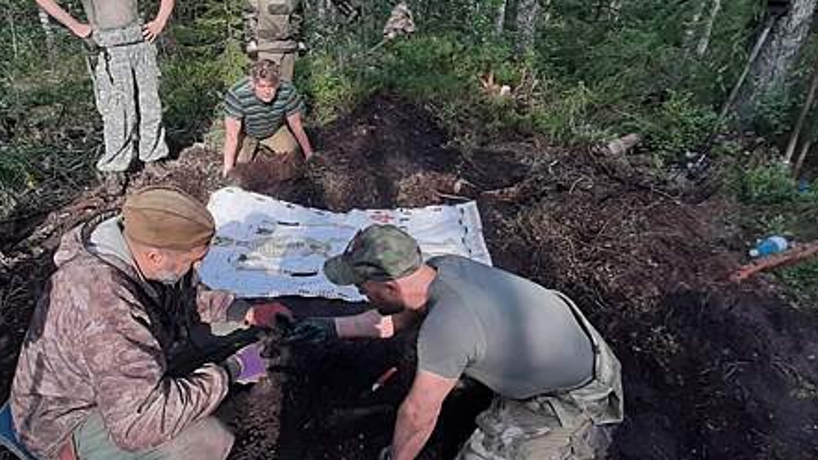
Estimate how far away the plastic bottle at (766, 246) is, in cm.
339.6
